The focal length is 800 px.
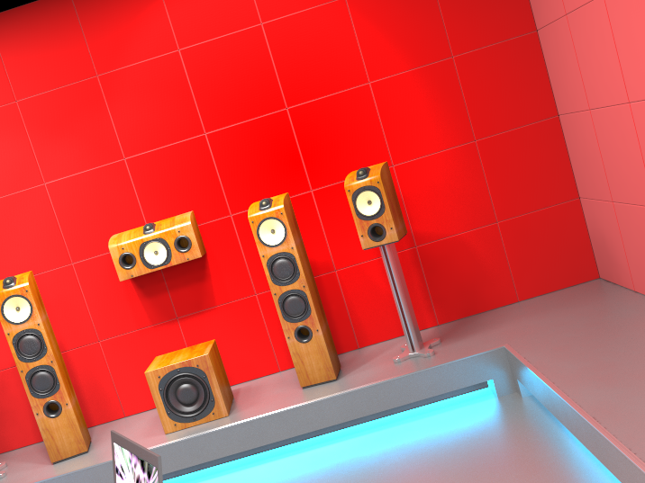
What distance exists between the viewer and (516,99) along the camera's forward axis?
186 inches

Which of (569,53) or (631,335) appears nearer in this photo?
(631,335)

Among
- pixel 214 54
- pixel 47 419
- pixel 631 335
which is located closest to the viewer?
pixel 631 335

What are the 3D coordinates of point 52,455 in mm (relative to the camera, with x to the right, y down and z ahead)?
(-1475, 1172, 4271)

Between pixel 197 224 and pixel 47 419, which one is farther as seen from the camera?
pixel 197 224

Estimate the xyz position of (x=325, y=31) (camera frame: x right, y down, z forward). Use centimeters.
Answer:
(2, -121, 465)

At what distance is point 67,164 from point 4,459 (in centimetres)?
181

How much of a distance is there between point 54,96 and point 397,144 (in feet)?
6.63

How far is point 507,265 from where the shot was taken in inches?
190

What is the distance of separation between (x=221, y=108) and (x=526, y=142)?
179 cm

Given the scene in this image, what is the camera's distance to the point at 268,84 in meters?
4.67

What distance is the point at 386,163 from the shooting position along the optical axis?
14.2 ft

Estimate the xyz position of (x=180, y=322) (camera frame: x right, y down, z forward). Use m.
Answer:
(-0.86, 0.49, 4.79)

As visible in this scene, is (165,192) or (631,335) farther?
(165,192)

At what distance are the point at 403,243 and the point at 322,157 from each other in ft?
2.30

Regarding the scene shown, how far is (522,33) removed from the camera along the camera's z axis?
4.68 m

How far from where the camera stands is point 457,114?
15.5ft

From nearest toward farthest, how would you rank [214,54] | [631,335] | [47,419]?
[631,335] < [47,419] < [214,54]

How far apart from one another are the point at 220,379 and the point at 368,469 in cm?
107

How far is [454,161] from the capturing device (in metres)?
4.74

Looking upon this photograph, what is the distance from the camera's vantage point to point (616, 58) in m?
3.74

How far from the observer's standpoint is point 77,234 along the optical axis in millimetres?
4717

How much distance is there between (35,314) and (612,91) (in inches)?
123
